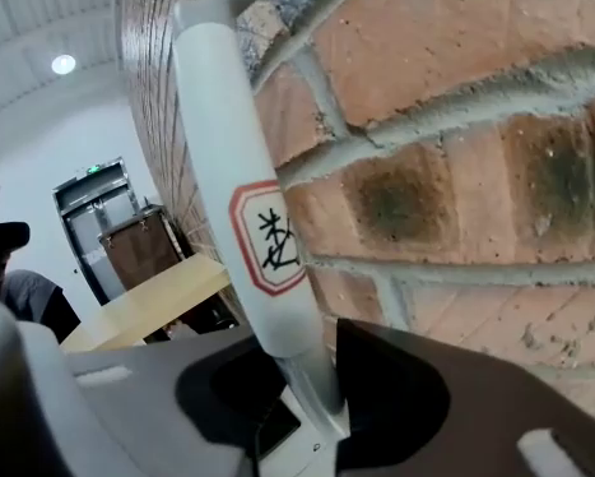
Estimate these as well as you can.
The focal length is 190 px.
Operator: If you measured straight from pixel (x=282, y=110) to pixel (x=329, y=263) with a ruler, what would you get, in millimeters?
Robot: Roughly 89 millimeters.
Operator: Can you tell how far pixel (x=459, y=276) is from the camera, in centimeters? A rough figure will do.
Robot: Roughly 6 centimeters from the viewpoint.
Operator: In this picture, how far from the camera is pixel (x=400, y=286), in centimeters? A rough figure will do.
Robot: Looks like 8 centimeters.
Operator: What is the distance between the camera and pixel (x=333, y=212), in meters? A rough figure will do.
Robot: 0.09 meters or so.
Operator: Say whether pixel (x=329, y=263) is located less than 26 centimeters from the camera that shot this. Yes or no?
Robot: Yes
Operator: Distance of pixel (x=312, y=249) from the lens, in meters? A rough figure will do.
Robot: Depth: 0.12 meters.
